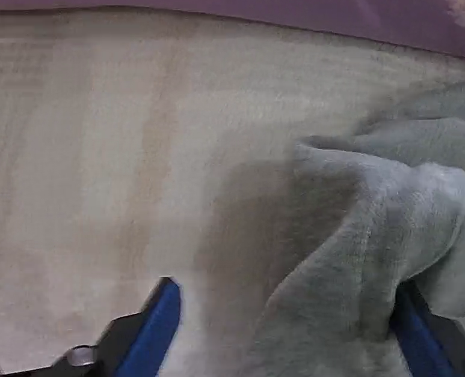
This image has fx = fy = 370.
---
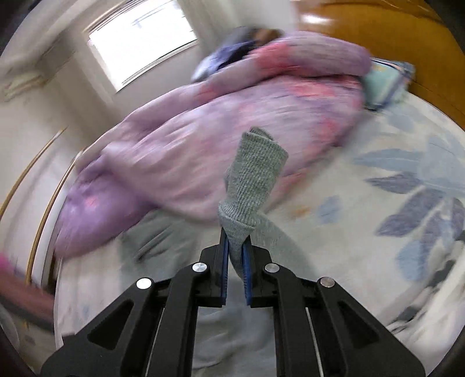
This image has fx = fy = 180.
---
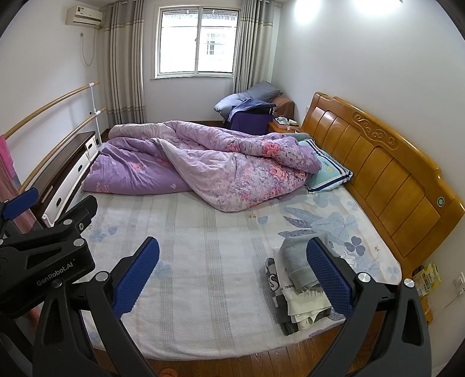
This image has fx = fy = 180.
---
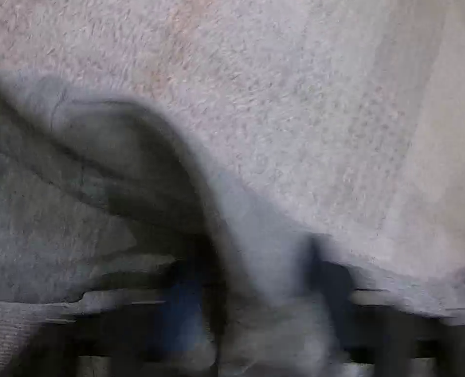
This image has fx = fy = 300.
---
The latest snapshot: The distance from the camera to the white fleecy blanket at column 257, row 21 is 12.0 cm.
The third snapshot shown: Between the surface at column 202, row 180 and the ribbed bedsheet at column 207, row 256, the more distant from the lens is the surface at column 202, row 180.
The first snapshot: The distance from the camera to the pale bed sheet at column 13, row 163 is 16.5 cm.
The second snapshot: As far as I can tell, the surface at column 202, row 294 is 6.7 cm from the camera.
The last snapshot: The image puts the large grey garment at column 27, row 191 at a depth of 10.1 cm.
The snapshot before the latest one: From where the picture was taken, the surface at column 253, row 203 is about 106.0 cm away.
